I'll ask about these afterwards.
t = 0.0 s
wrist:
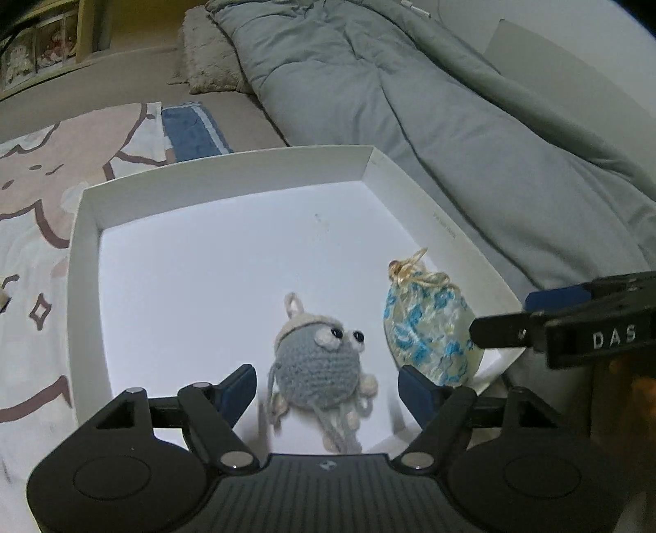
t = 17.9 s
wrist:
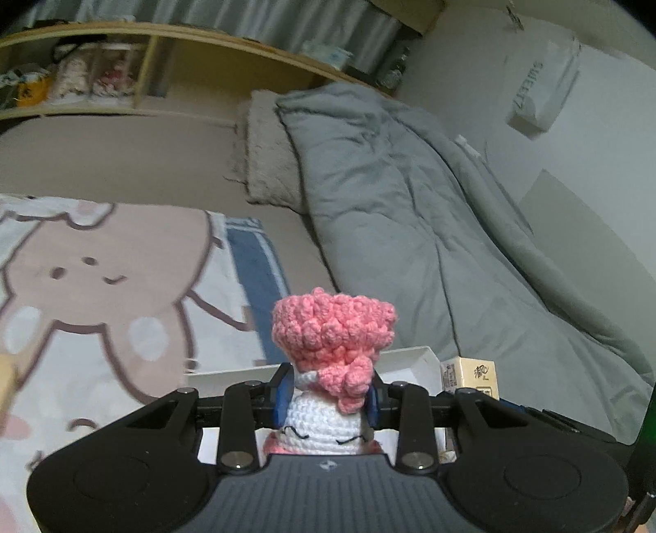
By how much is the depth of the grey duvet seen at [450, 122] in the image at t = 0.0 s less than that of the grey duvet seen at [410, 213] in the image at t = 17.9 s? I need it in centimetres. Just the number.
28.6

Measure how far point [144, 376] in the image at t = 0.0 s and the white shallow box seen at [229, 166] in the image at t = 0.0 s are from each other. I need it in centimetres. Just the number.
20.3

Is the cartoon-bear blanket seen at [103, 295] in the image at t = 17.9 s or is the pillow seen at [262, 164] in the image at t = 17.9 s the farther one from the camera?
pillow

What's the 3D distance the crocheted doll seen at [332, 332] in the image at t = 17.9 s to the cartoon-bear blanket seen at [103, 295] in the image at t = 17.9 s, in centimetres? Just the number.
33.6

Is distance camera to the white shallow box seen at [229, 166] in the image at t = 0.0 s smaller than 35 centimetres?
yes

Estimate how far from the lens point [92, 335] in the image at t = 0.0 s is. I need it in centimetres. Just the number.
16.3

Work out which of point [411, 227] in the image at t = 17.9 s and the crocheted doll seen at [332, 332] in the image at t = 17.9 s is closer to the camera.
crocheted doll seen at [332, 332] in the image at t = 17.9 s

